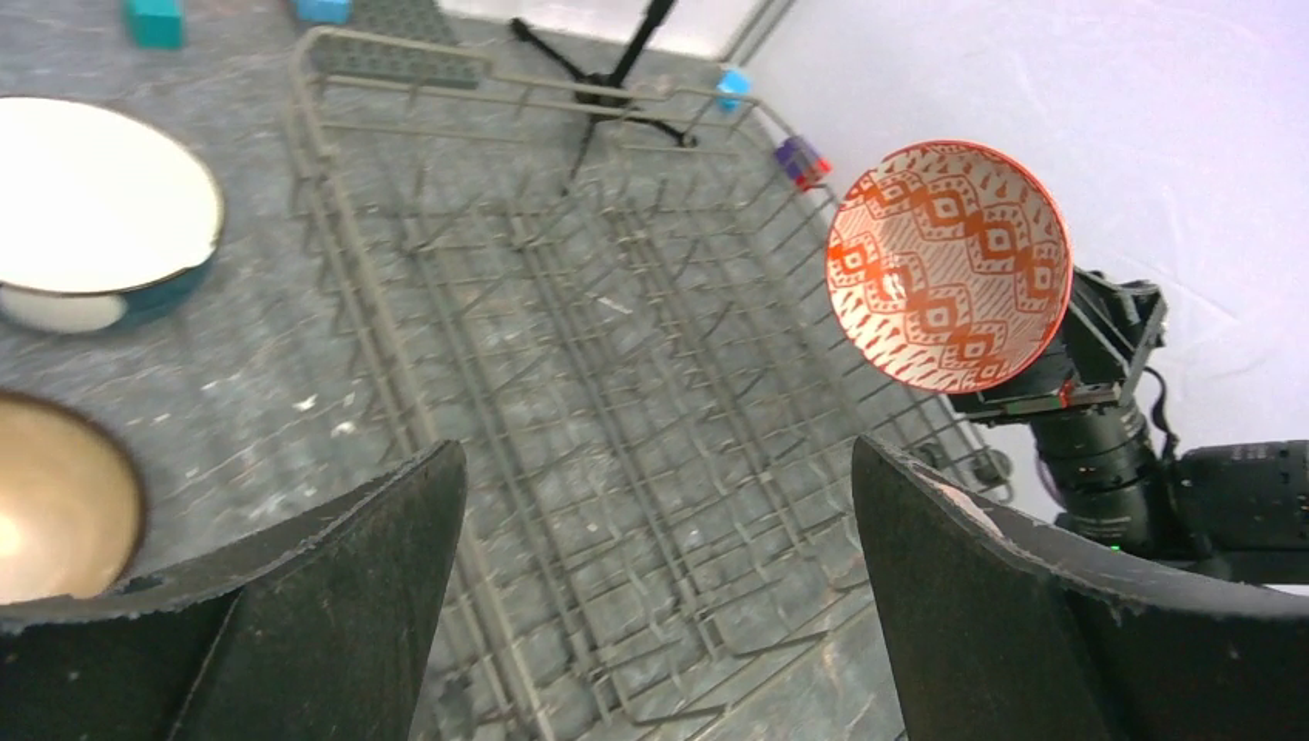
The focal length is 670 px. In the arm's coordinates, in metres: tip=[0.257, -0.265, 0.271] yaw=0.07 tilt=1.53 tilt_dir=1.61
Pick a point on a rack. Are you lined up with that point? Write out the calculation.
Rack: pixel (588, 323)
Going straight down, the gripper lands at: (387, 678)
Offset right in the picture ≈ 0.087 m
Offset up in the picture ≈ 0.260 m
Picture right, in the arm's axes = (cos(yaw), sin(yaw)) = (cos(0.07), sin(0.07)) = (0.998, 0.070)
Picture up, in the arm's axes = (-sin(yaw), cos(yaw)) = (-0.070, 0.998)
Move = offset right × picture right + offset up × picture up = 0.087 × (0.998, 0.070) + 0.260 × (-0.070, 0.998) = (0.069, 0.266) m
Goal = tip + move = (0.257, -0.265) + (0.069, 0.266) = (0.326, 0.001) m
Length of the move = √(0.069² + 0.266²) = 0.275 m
Lined up (within 0.02 m)? 0.275 ≥ 0.02, so no
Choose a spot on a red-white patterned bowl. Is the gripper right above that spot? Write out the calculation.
Red-white patterned bowl: pixel (947, 240)
Going straight down, the gripper lands at: (387, 678)
Offset right in the picture ≈ 0.169 m
Offset up in the picture ≈ 0.172 m
Picture right, in the arm's axes = (cos(yaw), sin(yaw)) = (cos(0.07), sin(0.07)) = (0.998, 0.070)
Picture up, in the arm's axes = (-sin(yaw), cos(yaw)) = (-0.070, 0.998)
Move = offset right × picture right + offset up × picture up = 0.169 × (0.998, 0.070) + 0.172 × (-0.070, 0.998) = (0.157, 0.183) m
Goal = tip + move = (0.257, -0.265) + (0.157, 0.183) = (0.414, -0.082) m
Length of the move = √(0.157² + 0.183²) = 0.241 m
Lined up (within 0.02 m)? 0.241 ≥ 0.02, so no
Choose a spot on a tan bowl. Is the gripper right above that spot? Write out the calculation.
Tan bowl: pixel (70, 479)
Going straight down, the gripper lands at: (387, 678)
Offset right in the picture ≈ -0.148 m
Offset up in the picture ≈ 0.053 m
Picture right, in the arm's axes = (cos(yaw), sin(yaw)) = (cos(0.07), sin(0.07)) = (0.998, 0.070)
Picture up, in the arm's axes = (-sin(yaw), cos(yaw)) = (-0.070, 0.998)
Move = offset right × picture right + offset up × picture up = -0.148 × (0.998, 0.070) + 0.053 × (-0.070, 0.998) = (-0.151, 0.043) m
Goal = tip + move = (0.257, -0.265) + (-0.151, 0.043) = (0.106, -0.222) m
Length of the move = √((-0.151)² + 0.043²) = 0.157 m
Lined up (within 0.02 m)? 0.157 ≥ 0.02, so no
